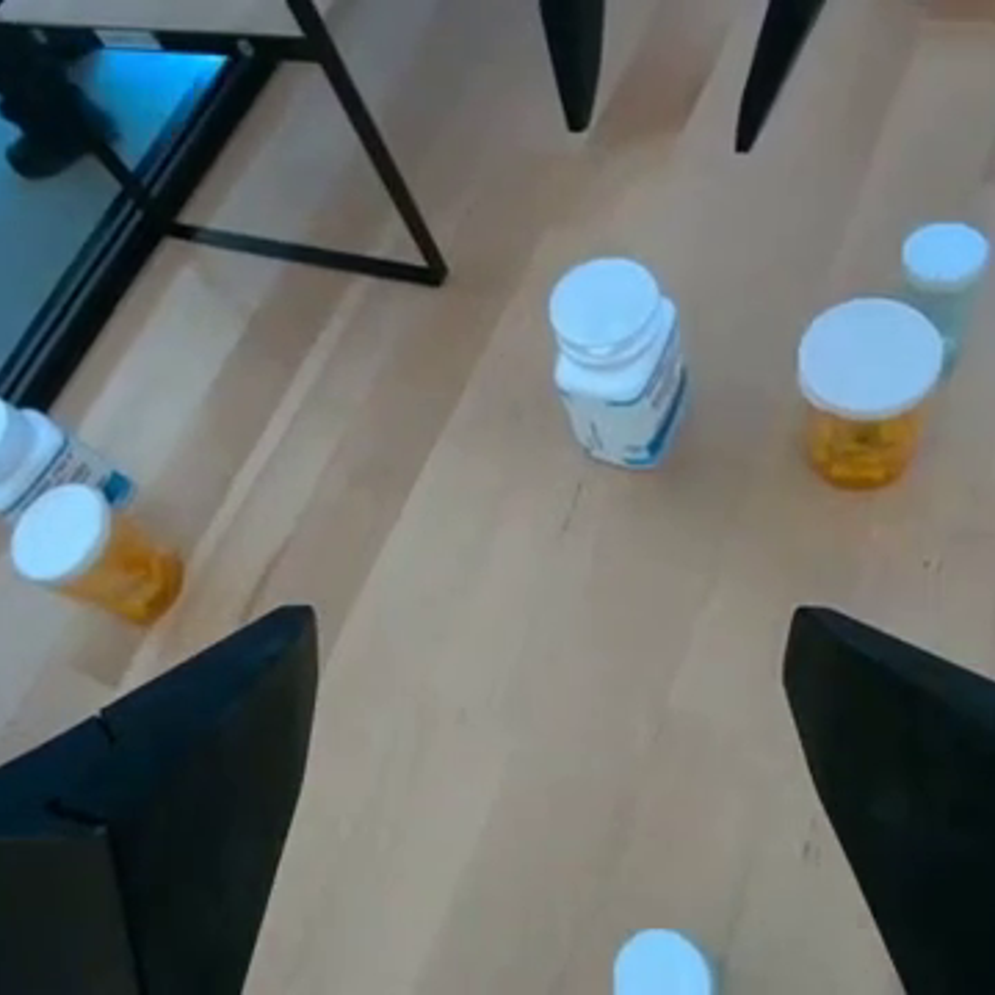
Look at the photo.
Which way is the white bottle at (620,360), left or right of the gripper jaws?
Right.

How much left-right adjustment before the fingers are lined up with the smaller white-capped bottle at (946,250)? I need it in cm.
15.8 centimeters to the right.

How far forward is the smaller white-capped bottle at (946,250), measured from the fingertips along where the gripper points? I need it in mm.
About 229 millimeters.

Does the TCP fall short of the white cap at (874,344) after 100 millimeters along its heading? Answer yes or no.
Yes.

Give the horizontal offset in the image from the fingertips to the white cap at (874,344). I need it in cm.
12.7 centimeters to the right.

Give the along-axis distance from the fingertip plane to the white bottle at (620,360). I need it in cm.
About 22.3 centimeters.

